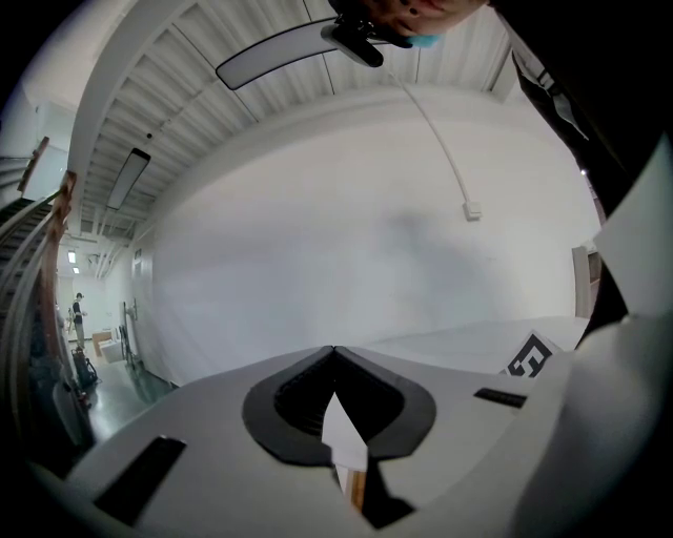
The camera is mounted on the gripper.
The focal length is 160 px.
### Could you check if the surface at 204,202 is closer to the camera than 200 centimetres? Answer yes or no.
Yes

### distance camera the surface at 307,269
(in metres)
0.838 metres

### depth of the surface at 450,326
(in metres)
0.654 metres

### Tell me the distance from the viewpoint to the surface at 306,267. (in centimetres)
84.1 centimetres

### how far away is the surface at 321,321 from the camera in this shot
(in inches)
31.6 inches

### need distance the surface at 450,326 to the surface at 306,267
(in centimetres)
79.6 centimetres

